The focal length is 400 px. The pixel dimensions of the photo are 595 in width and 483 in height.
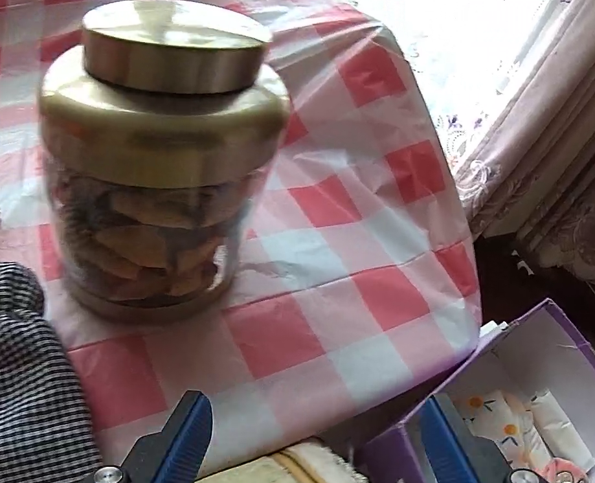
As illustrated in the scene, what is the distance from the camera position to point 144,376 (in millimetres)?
213

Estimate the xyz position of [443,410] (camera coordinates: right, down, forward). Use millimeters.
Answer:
(40, 45, 96)

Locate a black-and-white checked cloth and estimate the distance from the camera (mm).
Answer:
(4, 390), 151 mm

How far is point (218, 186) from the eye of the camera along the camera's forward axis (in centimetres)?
19.5

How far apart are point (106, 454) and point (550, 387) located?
1.622 ft

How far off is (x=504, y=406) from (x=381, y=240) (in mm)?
226

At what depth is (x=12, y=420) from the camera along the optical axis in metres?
0.139

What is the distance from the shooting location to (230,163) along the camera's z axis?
0.178 metres

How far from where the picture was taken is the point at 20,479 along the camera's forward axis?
0.409ft

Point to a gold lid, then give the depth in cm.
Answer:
(163, 157), 15.9 cm

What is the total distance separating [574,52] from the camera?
78.5 cm

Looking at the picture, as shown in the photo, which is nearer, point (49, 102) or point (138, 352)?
point (49, 102)

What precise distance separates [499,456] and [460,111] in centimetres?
128.5

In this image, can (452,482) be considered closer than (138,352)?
Yes

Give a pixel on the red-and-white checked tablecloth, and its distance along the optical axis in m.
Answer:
(354, 247), 0.350 m

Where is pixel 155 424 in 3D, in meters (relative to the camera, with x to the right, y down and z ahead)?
(-0.081, 0.099, 0.195)

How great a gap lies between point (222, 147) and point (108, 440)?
0.533 ft

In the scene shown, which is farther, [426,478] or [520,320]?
[520,320]

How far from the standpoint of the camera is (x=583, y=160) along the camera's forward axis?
4.283 feet

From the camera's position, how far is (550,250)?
1562 millimetres
